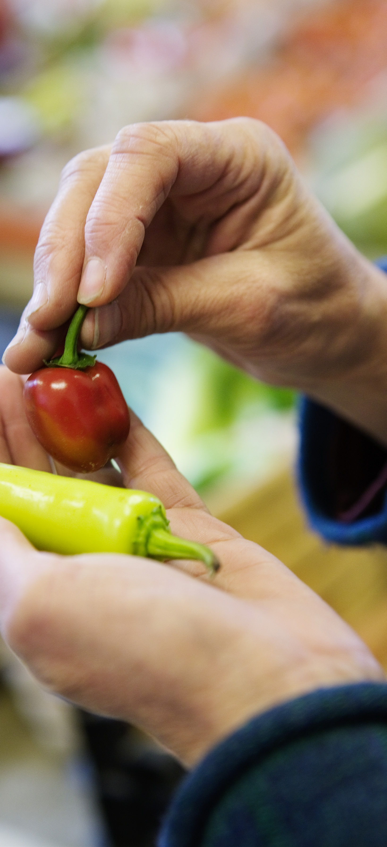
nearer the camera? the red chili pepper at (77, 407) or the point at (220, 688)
The point at (220, 688)
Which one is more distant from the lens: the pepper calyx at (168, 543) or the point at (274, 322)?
The point at (274, 322)
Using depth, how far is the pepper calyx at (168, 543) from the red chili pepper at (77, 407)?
About 6.6 centimetres
